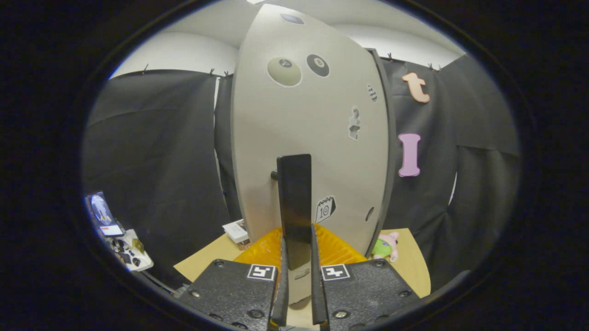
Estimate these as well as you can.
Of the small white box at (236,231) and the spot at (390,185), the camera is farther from the small white box at (236,231).
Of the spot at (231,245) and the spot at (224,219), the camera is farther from the spot at (224,219).
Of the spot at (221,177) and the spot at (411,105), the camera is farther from the spot at (221,177).
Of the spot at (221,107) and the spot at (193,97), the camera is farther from the spot at (221,107).
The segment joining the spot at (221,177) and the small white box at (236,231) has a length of 21.9in.
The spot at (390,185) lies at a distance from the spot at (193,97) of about 50.8in.
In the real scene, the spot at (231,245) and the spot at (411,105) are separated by 59.9in, point to point.
